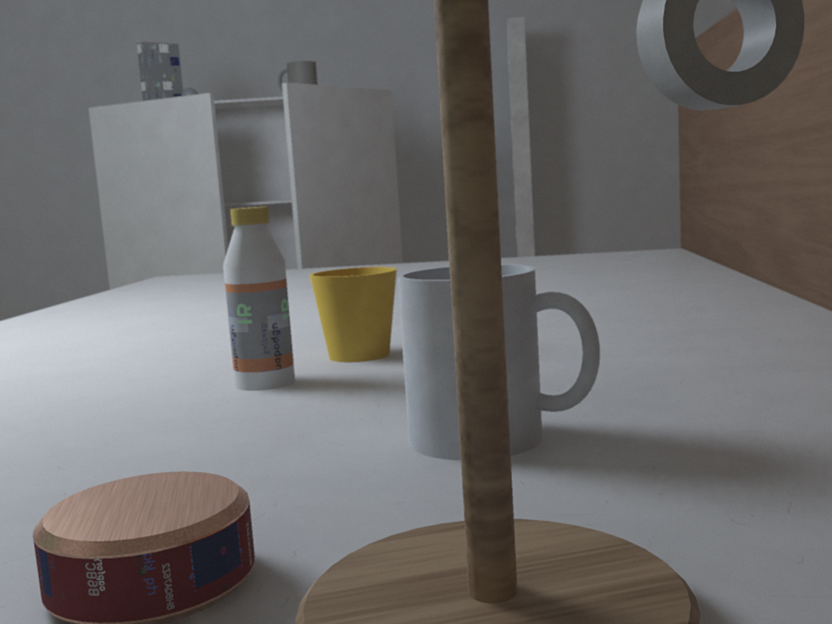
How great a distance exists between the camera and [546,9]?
305.3 centimetres

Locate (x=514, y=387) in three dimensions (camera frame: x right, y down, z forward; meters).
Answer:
(0.056, 0.043, 0.495)

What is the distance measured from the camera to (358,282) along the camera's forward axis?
76.8 cm

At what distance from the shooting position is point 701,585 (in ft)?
1.085

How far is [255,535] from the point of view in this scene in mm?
407

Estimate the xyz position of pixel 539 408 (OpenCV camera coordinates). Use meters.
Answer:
(0.072, 0.057, 0.512)

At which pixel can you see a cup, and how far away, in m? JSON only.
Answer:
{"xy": [356, 311], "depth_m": 0.775}

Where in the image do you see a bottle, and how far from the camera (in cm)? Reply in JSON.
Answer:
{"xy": [257, 305], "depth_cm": 69.2}

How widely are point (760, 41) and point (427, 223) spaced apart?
2835mm

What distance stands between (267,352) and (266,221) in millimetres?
105

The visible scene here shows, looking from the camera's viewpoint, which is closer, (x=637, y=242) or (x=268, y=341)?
(x=268, y=341)

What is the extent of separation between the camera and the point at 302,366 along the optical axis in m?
0.789

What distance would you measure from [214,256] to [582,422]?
167.7 cm

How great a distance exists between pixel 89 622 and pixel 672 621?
208 mm

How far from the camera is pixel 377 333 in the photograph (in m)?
0.788

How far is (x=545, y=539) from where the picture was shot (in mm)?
348

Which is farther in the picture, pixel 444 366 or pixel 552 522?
pixel 444 366

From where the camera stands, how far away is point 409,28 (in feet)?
9.966

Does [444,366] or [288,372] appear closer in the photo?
[444,366]
